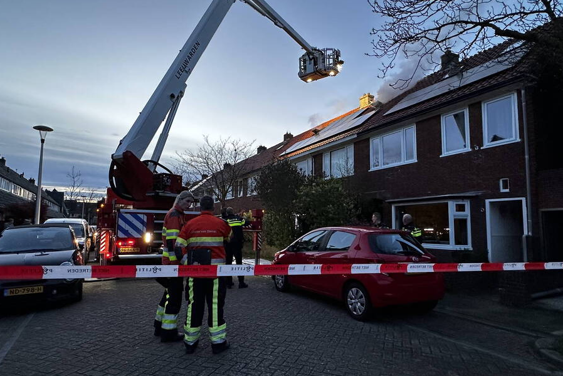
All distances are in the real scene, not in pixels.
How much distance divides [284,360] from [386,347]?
4.66 feet

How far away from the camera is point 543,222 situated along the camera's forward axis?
347 inches

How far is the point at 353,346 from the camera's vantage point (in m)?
4.44

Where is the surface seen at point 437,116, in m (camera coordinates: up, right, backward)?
(2.31, 5.07, -11.56)

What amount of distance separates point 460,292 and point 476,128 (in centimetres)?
495

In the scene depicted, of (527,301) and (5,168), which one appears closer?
(527,301)

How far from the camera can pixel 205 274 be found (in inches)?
160

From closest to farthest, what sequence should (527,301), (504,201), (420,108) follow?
(527,301) < (504,201) < (420,108)

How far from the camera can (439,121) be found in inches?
452

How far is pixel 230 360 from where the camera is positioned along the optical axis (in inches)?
154

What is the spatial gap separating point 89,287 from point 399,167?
10.3 m

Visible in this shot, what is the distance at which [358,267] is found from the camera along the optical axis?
5.16 m

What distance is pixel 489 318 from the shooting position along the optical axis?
19.7ft

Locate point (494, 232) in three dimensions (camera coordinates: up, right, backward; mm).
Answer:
(-1235, 5820, -9648)

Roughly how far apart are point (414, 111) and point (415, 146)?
119 centimetres

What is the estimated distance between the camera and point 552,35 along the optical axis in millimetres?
4986

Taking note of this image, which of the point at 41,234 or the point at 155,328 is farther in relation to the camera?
the point at 41,234

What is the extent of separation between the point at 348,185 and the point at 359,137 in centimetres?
208

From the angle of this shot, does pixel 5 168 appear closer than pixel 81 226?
No

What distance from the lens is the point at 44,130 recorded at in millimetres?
14747

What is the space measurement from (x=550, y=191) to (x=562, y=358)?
19.1 ft

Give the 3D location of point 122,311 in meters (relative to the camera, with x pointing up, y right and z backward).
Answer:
(-2.11, -2.72, -5.91)

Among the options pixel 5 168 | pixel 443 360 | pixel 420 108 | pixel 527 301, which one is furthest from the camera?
pixel 5 168
